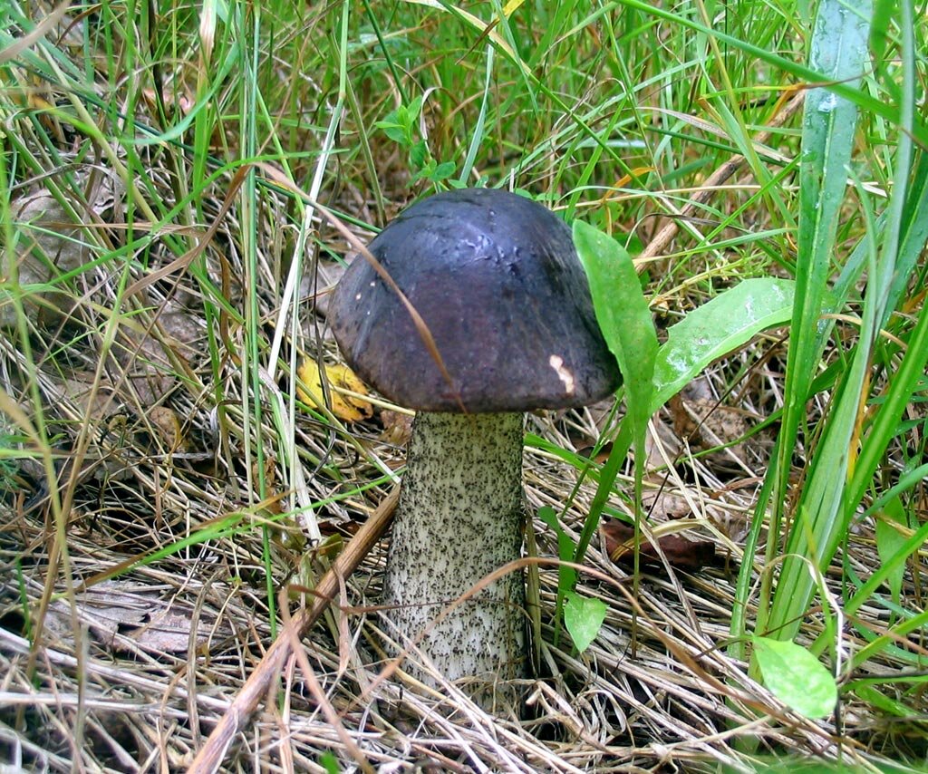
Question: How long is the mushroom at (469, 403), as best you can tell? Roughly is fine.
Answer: 12 cm

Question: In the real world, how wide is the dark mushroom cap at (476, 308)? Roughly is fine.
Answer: 6 cm

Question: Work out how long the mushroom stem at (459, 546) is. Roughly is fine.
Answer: 8 cm

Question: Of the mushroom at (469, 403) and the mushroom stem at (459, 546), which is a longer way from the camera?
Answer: The mushroom stem

